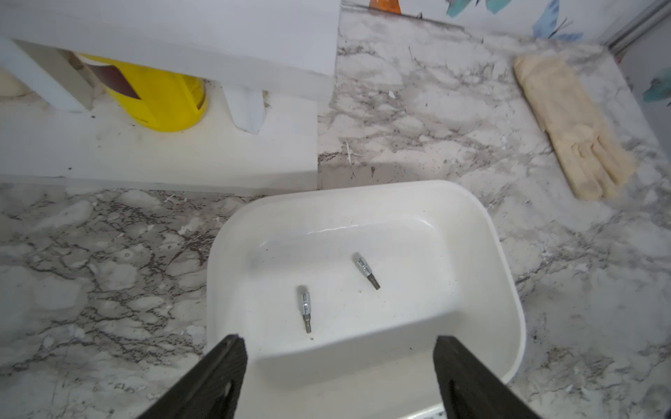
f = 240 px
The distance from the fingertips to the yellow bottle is 22.1 cm.
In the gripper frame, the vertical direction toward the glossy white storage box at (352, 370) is down.
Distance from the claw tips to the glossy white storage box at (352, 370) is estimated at 15.0 cm.
